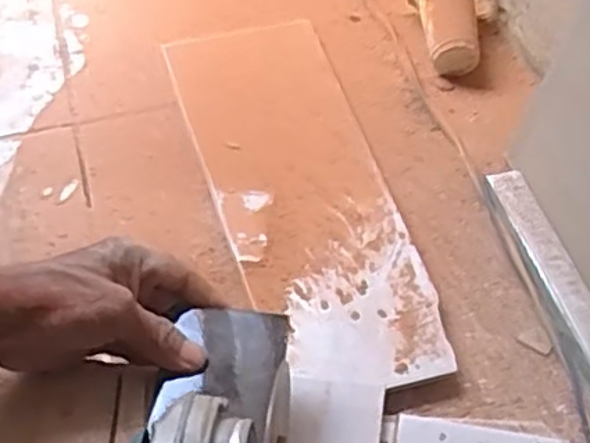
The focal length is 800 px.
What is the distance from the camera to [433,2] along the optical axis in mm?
754

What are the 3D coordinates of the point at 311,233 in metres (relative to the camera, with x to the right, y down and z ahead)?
(0.013, 0.010, 0.607)

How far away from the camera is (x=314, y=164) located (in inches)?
26.06

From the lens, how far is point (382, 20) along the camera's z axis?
2.631 feet

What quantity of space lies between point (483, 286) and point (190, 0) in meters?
0.422

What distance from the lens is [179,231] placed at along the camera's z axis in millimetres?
631

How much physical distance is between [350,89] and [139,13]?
23.4 cm

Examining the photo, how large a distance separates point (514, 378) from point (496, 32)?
14.96 inches

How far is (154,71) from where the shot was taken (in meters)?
0.747

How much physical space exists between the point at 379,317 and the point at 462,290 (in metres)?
0.077

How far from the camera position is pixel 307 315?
557mm

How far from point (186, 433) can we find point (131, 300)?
3.72 inches

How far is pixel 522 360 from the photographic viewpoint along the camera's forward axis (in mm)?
556

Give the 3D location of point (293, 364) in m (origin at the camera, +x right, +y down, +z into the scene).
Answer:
(-0.001, 0.096, 0.529)

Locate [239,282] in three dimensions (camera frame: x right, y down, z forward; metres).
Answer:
(-0.042, 0.046, 0.596)

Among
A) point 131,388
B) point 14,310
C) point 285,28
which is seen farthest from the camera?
point 285,28

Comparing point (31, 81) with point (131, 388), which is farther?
point (31, 81)

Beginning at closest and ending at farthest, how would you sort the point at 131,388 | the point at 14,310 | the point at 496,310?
the point at 14,310 → the point at 131,388 → the point at 496,310

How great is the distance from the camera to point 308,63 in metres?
0.747

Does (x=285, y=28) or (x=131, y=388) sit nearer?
(x=131, y=388)

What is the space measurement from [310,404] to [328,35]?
41.1 centimetres

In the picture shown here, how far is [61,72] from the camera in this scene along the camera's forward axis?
2.468ft

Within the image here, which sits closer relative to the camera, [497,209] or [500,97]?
[497,209]
